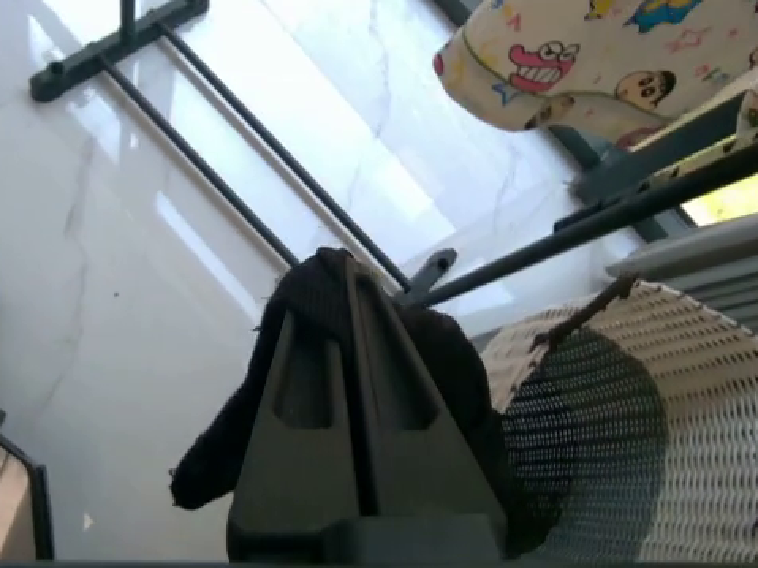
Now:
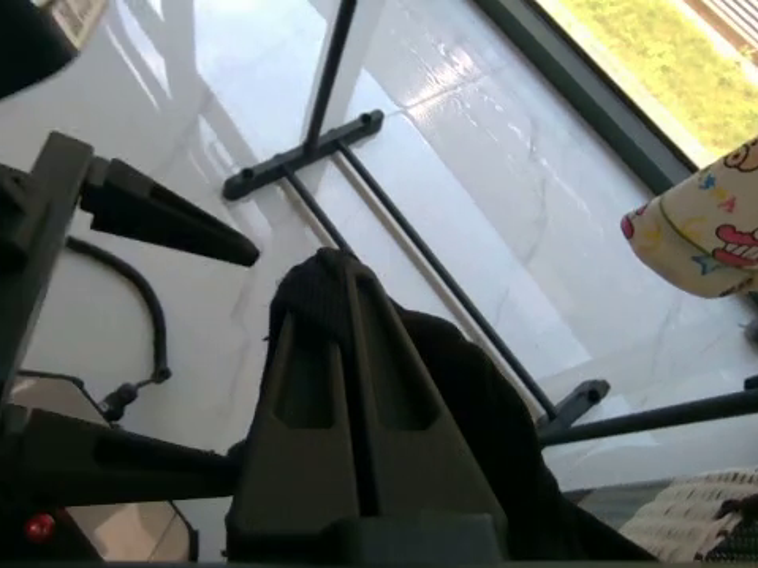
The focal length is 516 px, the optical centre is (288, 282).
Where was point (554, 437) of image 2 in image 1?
[409, 309]
